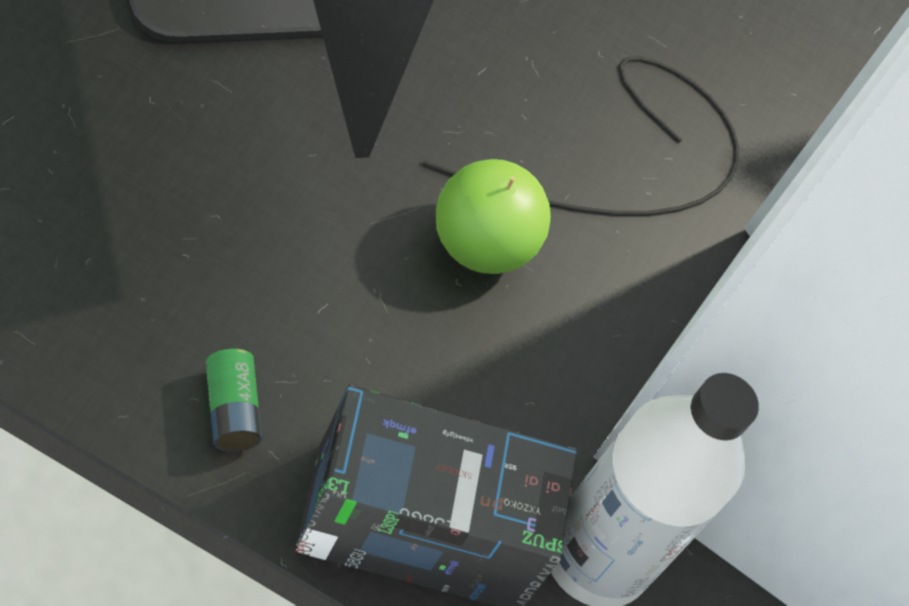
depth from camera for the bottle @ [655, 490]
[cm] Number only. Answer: 95.7
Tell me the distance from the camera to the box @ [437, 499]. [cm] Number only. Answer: 99.1
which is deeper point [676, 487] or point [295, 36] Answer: point [295, 36]
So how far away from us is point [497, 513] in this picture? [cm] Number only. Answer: 99.6
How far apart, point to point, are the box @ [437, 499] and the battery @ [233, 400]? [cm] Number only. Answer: 13.2
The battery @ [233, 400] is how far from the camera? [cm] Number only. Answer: 104.4
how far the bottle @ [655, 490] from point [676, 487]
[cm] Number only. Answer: 1.1
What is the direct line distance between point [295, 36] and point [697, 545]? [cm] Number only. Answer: 39.8
